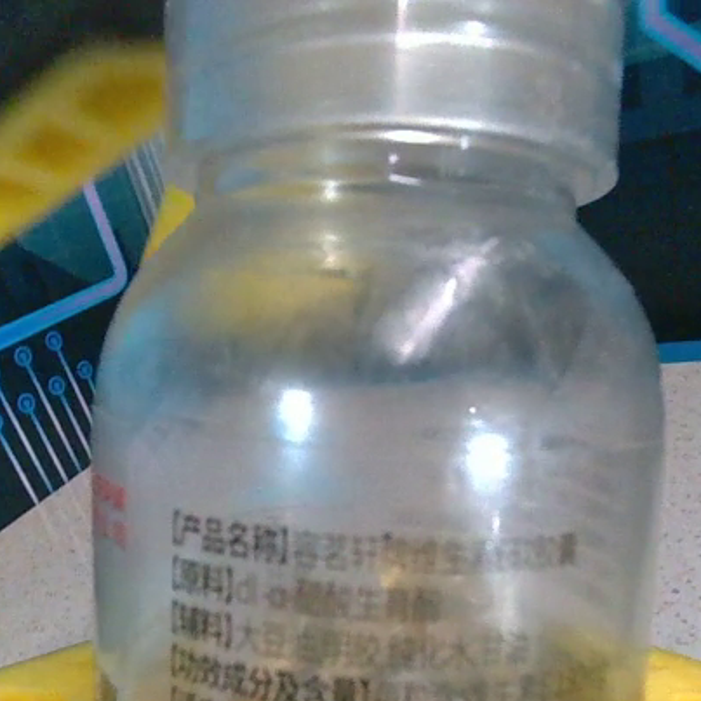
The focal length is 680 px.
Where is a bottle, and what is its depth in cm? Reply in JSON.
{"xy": [378, 413], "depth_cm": 4.7}
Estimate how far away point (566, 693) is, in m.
0.049
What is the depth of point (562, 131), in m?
0.055
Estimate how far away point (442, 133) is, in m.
0.051
